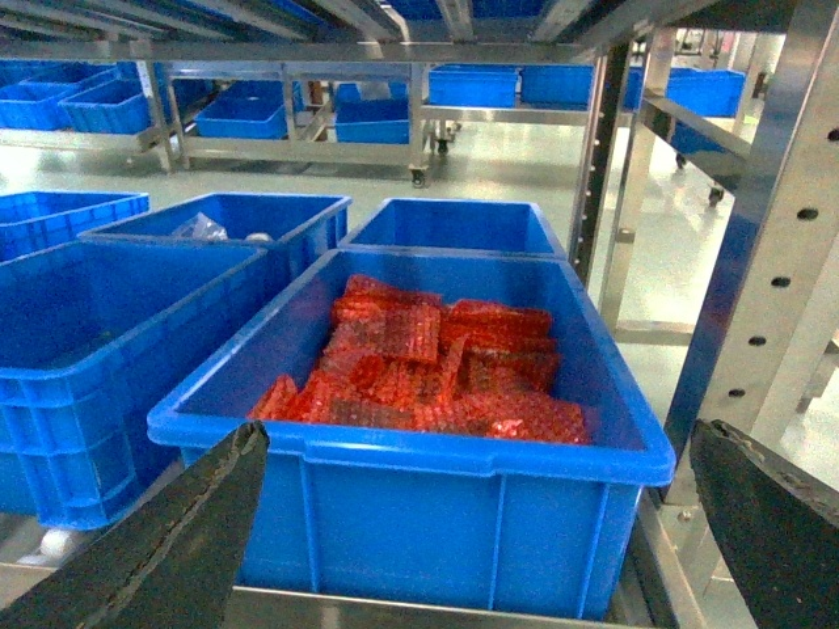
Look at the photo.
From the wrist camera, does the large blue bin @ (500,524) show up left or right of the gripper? Right.
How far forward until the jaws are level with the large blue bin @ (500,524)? 6.4 inches.
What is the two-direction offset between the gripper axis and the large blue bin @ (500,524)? Right by 1.5 inches / down by 8.8 inches.
